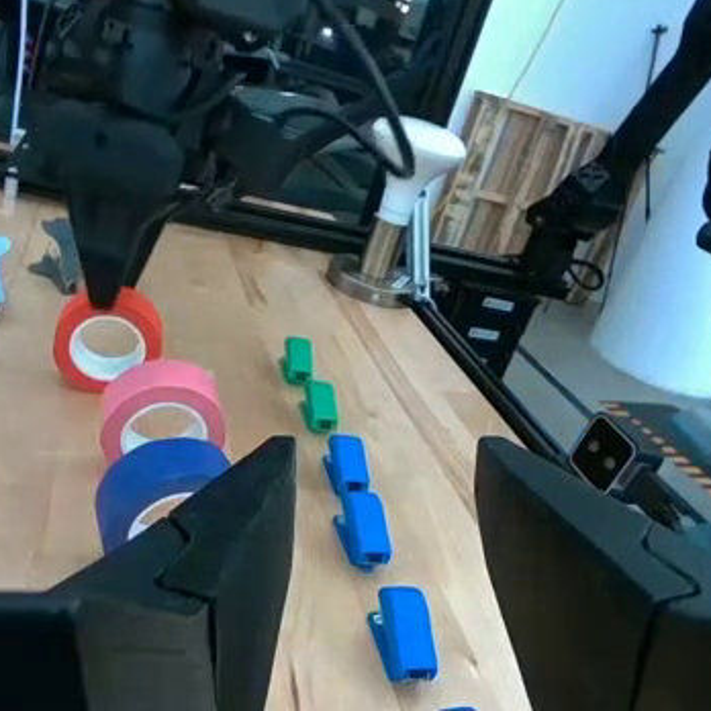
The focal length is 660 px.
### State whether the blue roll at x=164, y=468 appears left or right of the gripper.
The answer is left.

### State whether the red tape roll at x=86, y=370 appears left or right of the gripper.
The answer is left.

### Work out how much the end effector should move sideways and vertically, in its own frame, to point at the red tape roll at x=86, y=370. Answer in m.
Move the gripper 0.154 meters left and 0.093 meters down.

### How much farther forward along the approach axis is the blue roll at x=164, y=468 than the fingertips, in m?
0.122 meters from the fingertips.

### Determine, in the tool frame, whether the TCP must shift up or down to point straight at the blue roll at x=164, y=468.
To aim directly at the blue roll at x=164, y=468, the end effector must shift, in its own frame, down.

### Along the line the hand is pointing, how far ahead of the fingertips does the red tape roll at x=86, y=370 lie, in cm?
Roughly 27.4 centimeters.

